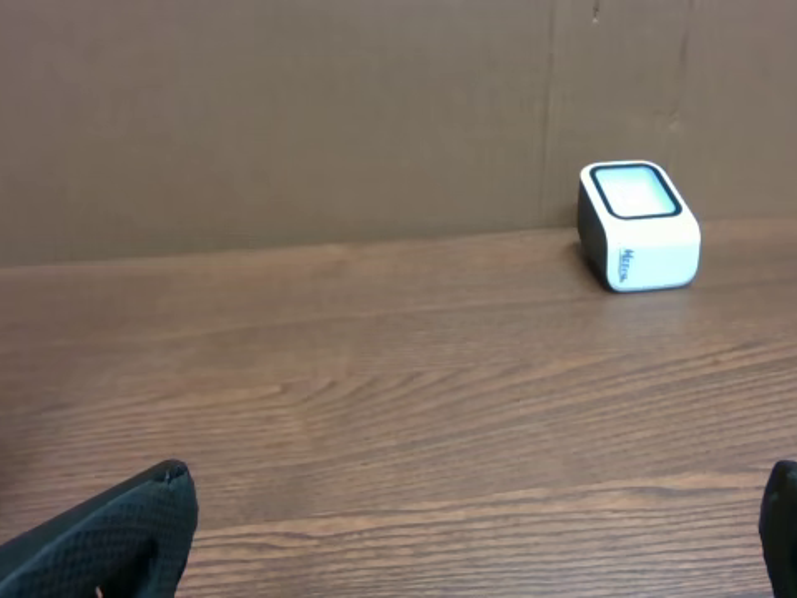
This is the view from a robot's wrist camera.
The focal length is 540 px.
How far across, left or right, is the white barcode scanner from the jaws? No need to be exact. Answer in a sentence. Answer: Measured left/right from the fingertips, the white barcode scanner sits 15 cm to the right.
what's the forward distance to the white barcode scanner from the fingertips along the gripper's axis
No need to be exact. Answer in a sentence. Answer: Only counting the approach direction, the white barcode scanner is forward of the fingertip plane by 39 cm.
